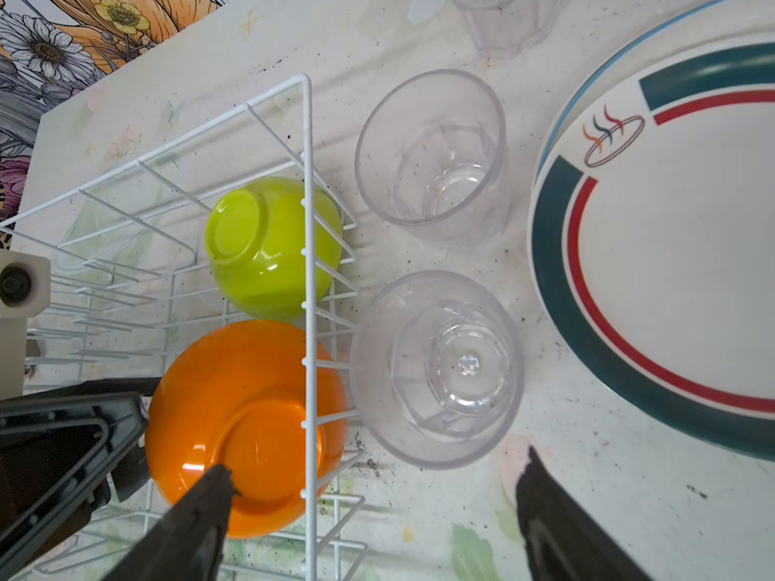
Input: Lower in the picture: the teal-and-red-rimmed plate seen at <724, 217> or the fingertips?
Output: The fingertips are lower in the picture.
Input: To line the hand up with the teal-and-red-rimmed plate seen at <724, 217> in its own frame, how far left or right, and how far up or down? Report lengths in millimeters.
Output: It's 172mm to the right and 28mm up in the gripper's frame.
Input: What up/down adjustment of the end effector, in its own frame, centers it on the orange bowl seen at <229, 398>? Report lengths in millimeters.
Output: The up/down offset of the orange bowl seen at <229, 398> from the tool axis, in the end effector's frame, is 42mm down.
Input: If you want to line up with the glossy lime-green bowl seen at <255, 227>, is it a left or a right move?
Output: Going by the photo, left.
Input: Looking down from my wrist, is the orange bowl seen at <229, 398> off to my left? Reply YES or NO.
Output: YES
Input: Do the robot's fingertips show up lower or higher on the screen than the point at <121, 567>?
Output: The robot's fingertips are higher in the picture.
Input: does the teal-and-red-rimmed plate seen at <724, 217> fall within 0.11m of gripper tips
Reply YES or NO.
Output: NO
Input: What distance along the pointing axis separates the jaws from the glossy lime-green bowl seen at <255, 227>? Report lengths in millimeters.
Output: 179mm.
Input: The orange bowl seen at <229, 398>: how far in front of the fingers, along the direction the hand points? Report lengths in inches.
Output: The orange bowl seen at <229, 398>: 3in.
